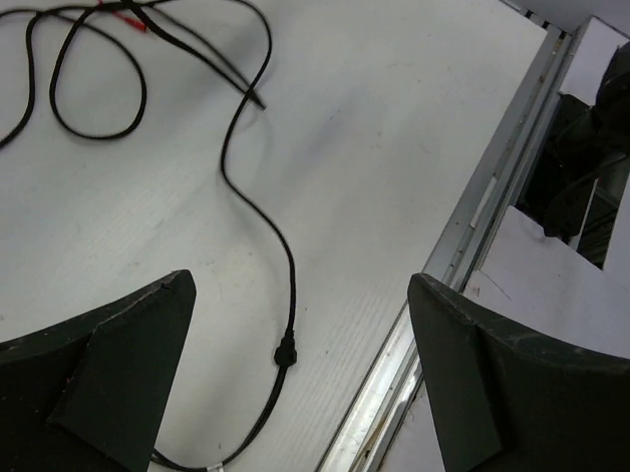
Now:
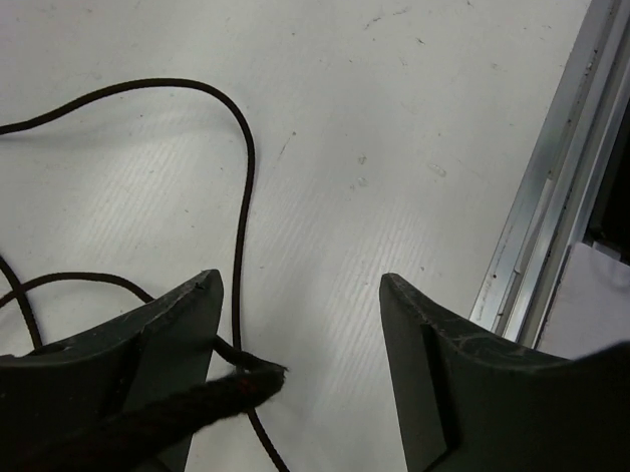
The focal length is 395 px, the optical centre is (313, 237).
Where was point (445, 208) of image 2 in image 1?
[428, 171]
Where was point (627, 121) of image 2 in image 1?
[541, 149]
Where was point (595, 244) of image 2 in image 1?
[521, 212]
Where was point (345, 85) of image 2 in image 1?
[373, 94]
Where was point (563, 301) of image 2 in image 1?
[500, 238]
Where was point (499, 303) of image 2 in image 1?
[459, 232]
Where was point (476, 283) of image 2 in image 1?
[445, 216]
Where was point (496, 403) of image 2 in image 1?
on the gripper
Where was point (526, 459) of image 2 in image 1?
on the gripper
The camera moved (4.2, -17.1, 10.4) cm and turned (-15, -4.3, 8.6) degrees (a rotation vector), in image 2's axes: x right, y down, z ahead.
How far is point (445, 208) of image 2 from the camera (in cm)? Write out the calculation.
In image 1: (428, 171)
Lens distortion: small
Corrected for the turn = (428, 171) rotated by (15, 4.3, -8.6) degrees = (452, 32)
Shift in y = 32 − 208 = -176 px
Pixels from centre = 32 − 237 = -205 px
Depth = (focal length × move down − pixels from centre × move ahead) ÷ shift = (395 × (-17.1) − (-205) × 10.4) ÷ (-176) = (-6754.5 − (-2132)) ÷ (-176) = -4622.5 ÷ (-176) = 26.3 cm
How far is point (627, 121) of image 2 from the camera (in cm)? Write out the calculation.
In image 1: (541, 149)
Lens distortion: small
Corrected for the turn = (541, 149) rotated by (15, 4.3, -8.6) degrees = (585, -20)
Shift in y = -20 − 121 = -141 px
Pixels from centre = -20 − 237 = -257 px
Depth = (focal length × move down − pixels from centre × move ahead) ÷ shift = (395 × (-17.1) − (-257) × 10.4) ÷ (-141) = (-6754.5 − (-2672.8)) ÷ (-141) = -4081.7 ÷ (-141) = 28.9 cm
